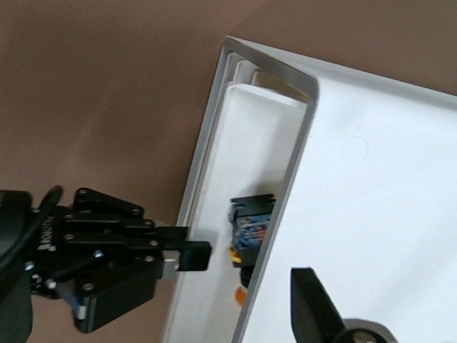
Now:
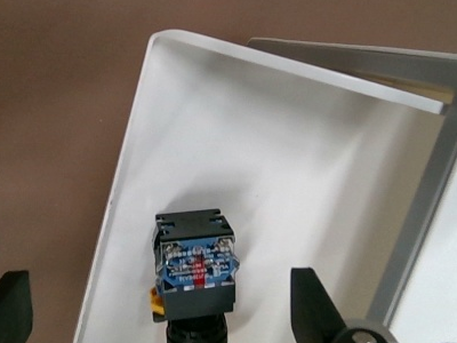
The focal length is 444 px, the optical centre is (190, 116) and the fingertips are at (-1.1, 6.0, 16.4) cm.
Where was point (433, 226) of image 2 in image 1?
[293, 188]
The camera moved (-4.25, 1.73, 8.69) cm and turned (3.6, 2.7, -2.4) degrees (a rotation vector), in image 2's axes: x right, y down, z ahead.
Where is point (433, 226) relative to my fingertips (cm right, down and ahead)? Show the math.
Match in image 1: (293, 188)
Lens distortion: small
With the camera's turn undone = (293, 188) rotated by (-3.6, -2.7, 2.4) degrees = (269, 220)
Parallax in x = 269 - 433 = -164 px
Pixels from centre = 269 - 190 = 79 px
Depth = (focal length · move right - pixels from centre · move ahead) / parallax = (444 · (-4.25) - 79 · 8.69) / (-164) = (-1887 - 686.51) / (-164) = -2573.51 / (-164) = 15.7 cm
Right of the camera ≈ 8.7 cm
Down from the camera ≈ 4.0 cm
From the fingertips = (right, down, depth) - fingertips = (8.7, 4.0, 15.7) - (-1.1, 6.0, 16.4) = (9.8, -2.0, -0.7) cm
Would the fingertips close on that exact spot? no
